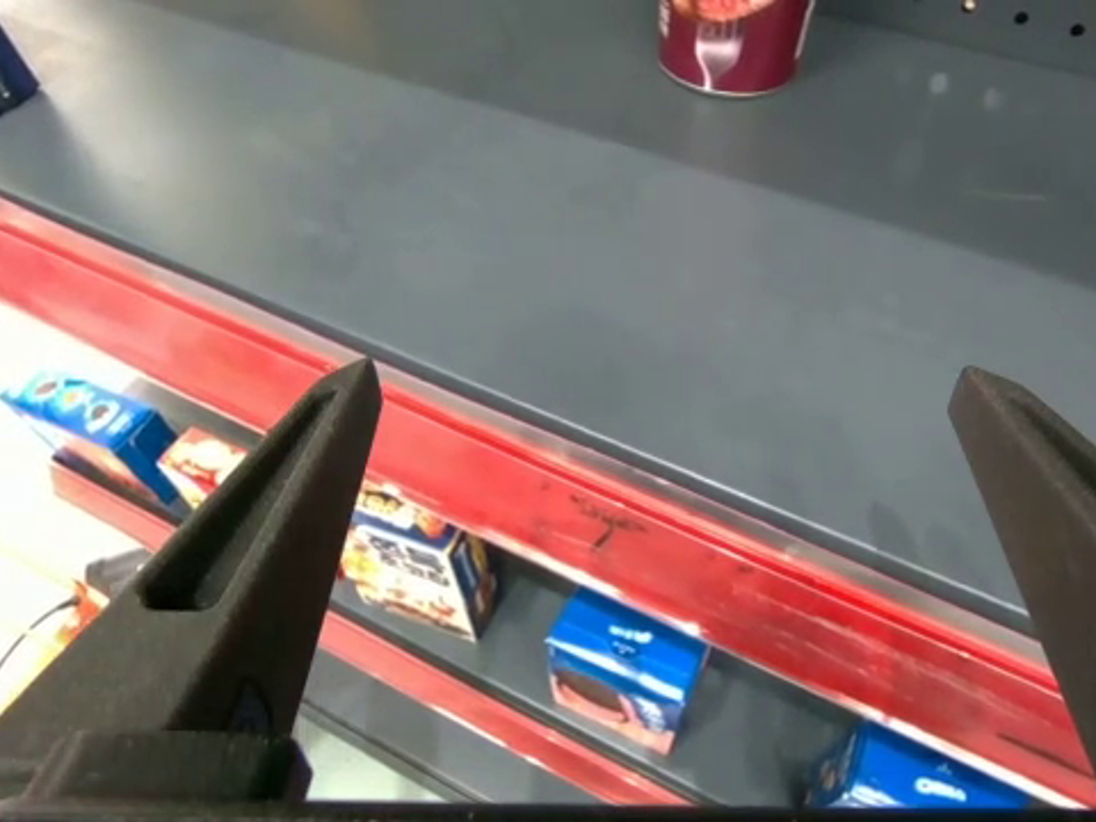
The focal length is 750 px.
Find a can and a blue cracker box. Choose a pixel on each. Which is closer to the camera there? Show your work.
Can: pixel (729, 37), depth ~ 34.5 cm
Blue cracker box: pixel (629, 663), depth ~ 48.6 cm
Comparison: 34.5 < 48.6
Closer to the camera: can
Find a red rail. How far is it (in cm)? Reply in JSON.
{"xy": [770, 606], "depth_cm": 26.6}
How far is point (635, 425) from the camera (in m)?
0.26
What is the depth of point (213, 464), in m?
0.61
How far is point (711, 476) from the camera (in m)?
0.25
